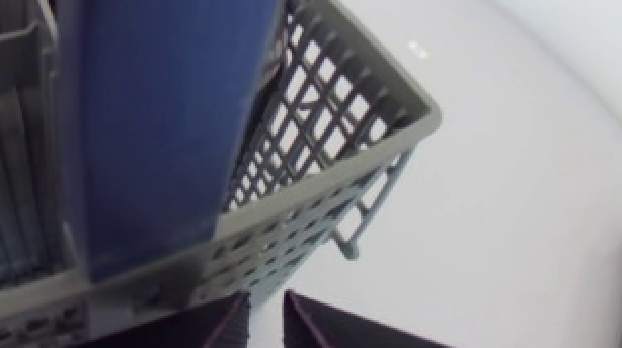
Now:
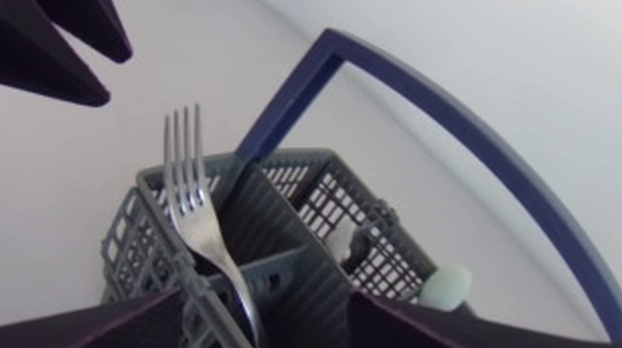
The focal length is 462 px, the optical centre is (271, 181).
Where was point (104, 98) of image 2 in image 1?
out of view
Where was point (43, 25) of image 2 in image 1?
out of view
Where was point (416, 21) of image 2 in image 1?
out of view
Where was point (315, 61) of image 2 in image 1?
out of view
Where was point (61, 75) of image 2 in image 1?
out of view
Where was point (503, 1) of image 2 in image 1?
out of view
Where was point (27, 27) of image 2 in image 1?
out of view
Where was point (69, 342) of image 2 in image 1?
on the gripper
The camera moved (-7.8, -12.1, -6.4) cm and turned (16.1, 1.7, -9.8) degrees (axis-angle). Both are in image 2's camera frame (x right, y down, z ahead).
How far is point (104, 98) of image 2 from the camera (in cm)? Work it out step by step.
Match in image 1: out of view, so can't triangulate
Depth ≈ 18.8 cm
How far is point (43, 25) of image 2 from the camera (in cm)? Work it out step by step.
Match in image 1: out of view, so can't triangulate
Depth ≈ 15.7 cm
